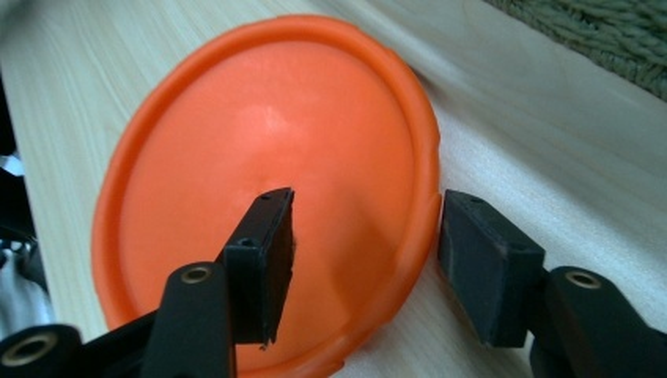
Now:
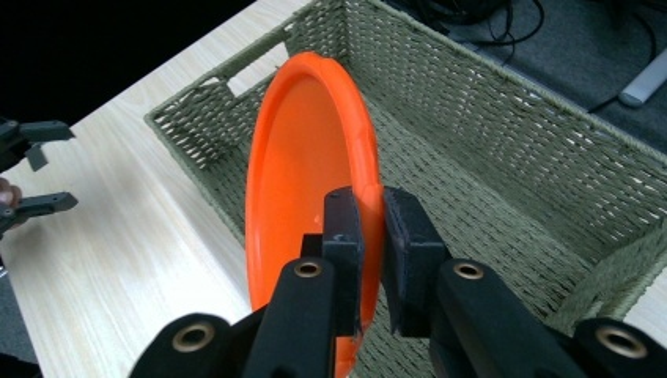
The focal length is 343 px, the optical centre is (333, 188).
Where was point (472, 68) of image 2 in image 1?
out of view
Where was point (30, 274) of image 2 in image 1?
[17, 45]
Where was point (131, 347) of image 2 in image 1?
[121, 99]
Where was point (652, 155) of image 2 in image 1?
out of view
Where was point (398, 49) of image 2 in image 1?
out of view
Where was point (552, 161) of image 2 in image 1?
out of view
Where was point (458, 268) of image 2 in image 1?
on the gripper
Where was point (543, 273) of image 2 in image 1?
out of view
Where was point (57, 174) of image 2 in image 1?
out of view
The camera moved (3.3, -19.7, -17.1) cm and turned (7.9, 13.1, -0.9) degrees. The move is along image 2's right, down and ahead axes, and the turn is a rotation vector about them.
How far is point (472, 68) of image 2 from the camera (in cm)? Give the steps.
In image 1: out of view, so can't triangulate
Estimated depth: about 31.6 cm
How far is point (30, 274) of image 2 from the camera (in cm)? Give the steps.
In image 1: (17, 45)
Lens distortion: small
Corrected for the turn = (17, 45) rotated by (-7.9, -13.1, 0.9) degrees = (-140, 59)
Shift in y = 59 - 274 = -215 px
Pixels from centre = 59 - 188 = -129 px
Depth = (focal length * move down - pixels from centre * move ahead) / shift = (343 * (-19.7) - (-129) * (-17.1)) / (-215) = (-6757.1 - 2205.9) / (-215) = -8963 / (-215) = 41.7 cm
